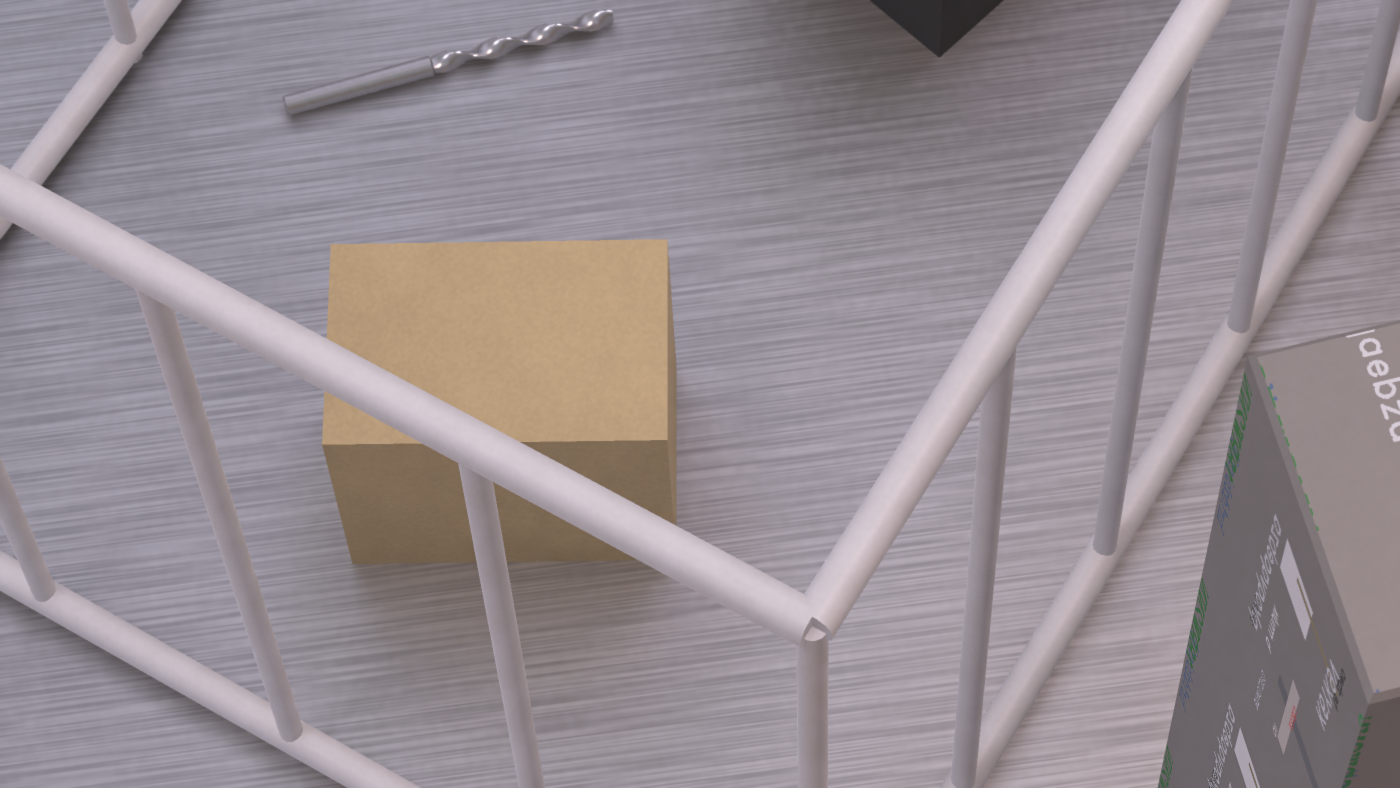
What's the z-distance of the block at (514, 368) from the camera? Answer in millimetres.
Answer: 611
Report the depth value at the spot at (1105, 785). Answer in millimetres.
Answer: 625
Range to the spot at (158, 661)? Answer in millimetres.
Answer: 632
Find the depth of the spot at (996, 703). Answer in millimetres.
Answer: 625
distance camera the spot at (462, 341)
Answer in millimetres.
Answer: 613
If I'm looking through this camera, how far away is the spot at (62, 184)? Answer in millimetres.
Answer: 677
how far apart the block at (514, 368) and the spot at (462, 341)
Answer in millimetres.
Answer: 9
